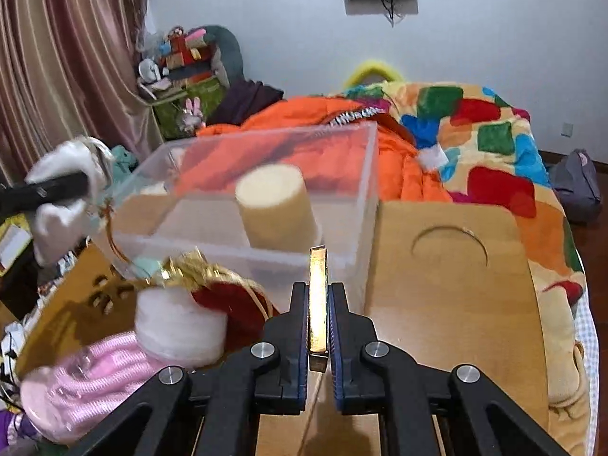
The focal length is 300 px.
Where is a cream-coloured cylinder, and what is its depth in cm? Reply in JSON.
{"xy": [274, 208], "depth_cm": 20.3}
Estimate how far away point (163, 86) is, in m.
1.62
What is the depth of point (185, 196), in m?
0.36
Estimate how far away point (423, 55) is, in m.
1.42
